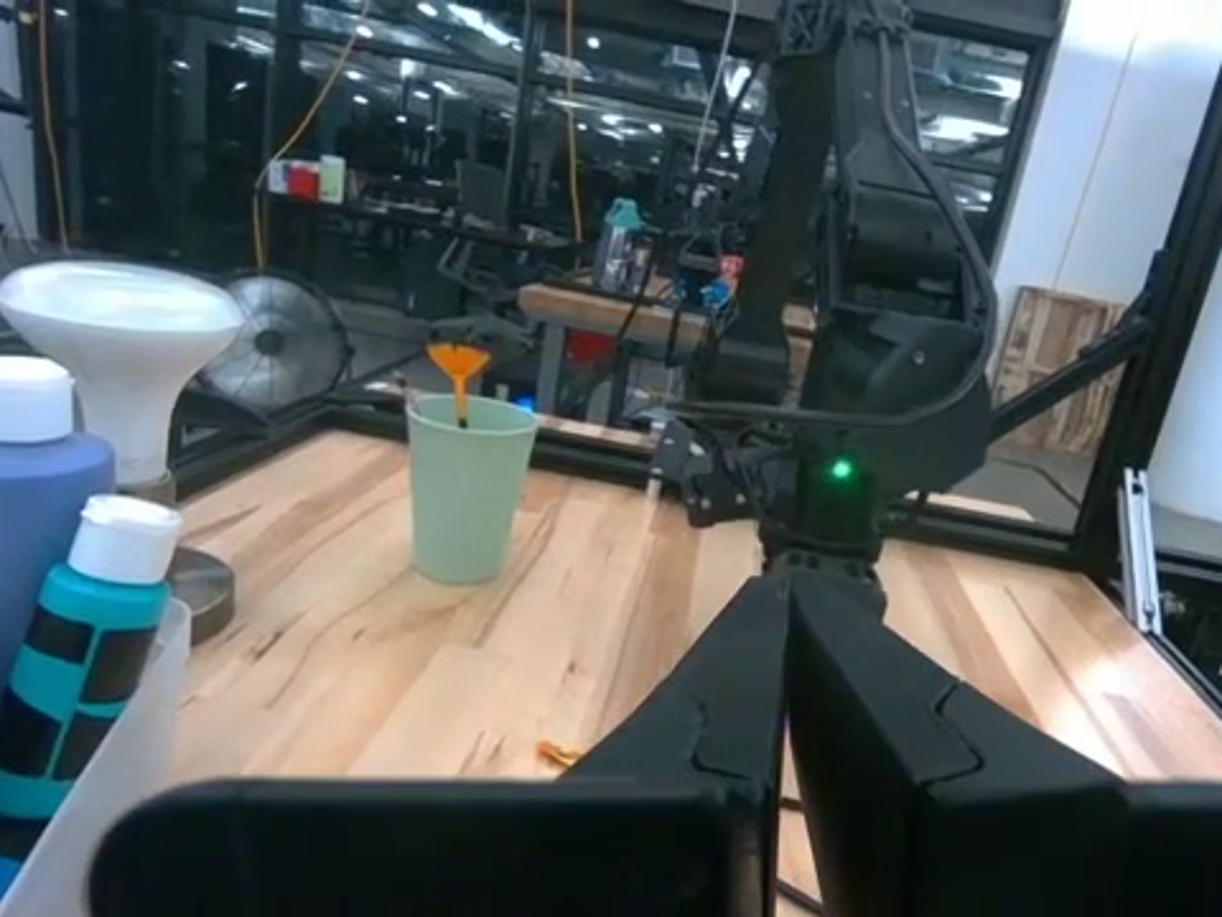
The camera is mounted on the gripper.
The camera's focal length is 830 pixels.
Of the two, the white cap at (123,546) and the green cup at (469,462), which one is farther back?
The green cup
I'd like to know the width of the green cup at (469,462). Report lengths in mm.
68 millimeters
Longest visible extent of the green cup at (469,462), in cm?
12.2 centimeters
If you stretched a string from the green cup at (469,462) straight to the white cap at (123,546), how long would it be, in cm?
24.5 centimeters
